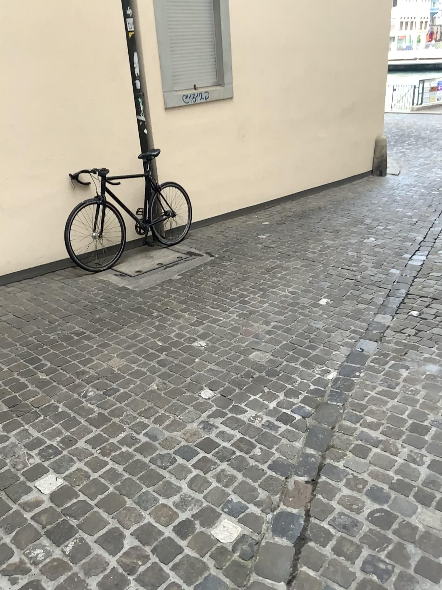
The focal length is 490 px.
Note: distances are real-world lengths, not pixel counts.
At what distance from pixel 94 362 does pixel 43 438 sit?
738 millimetres

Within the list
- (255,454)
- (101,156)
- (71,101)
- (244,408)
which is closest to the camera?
(255,454)

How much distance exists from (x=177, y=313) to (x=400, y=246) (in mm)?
2595

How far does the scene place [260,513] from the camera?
1902mm

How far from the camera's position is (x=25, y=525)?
1.87m

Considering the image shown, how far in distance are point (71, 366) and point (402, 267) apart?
120 inches

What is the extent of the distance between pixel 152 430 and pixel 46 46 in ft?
11.0

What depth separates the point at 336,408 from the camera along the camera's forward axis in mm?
2533

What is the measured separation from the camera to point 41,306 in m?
3.84

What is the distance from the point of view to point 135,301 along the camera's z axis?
3.92m

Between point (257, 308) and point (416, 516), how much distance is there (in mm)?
2062

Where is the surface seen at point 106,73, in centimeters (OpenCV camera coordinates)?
(-106, -200, 457)

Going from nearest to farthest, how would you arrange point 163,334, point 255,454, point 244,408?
1. point 255,454
2. point 244,408
3. point 163,334

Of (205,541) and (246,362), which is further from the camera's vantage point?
(246,362)

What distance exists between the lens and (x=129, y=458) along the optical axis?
2.20m

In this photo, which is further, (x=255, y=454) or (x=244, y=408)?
(x=244, y=408)

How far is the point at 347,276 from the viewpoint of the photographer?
14.1 ft

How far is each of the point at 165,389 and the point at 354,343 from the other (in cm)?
128

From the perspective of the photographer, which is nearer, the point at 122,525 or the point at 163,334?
the point at 122,525

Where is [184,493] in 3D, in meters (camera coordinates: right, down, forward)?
(-0.15, 0.83, 2.00)

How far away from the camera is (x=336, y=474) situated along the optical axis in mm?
2084

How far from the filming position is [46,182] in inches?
171

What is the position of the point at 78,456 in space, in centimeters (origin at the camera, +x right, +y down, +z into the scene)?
(-64, 76, 222)
